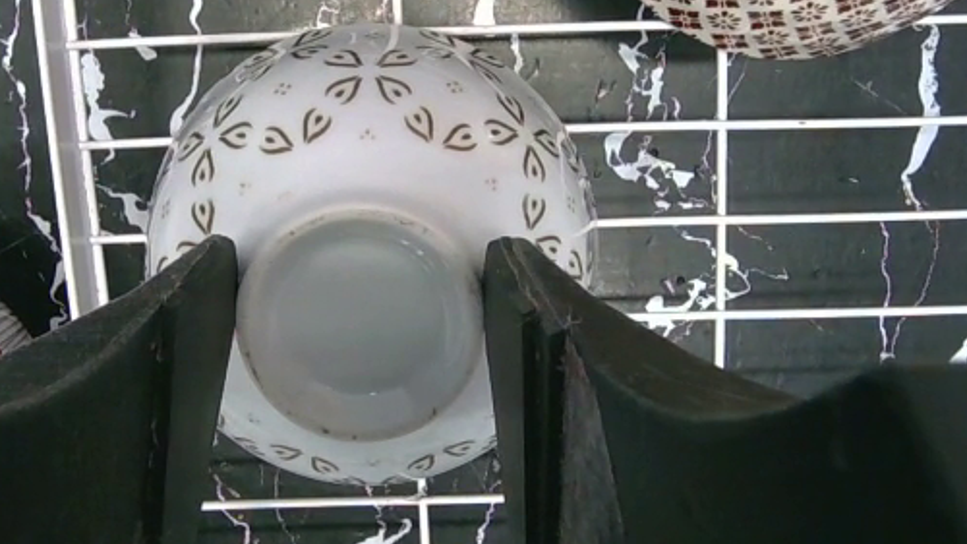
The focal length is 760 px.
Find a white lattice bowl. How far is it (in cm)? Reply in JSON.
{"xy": [362, 157], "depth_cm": 15.3}
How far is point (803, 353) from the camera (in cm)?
25.4
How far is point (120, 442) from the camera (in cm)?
8.4
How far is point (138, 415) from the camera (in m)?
0.09
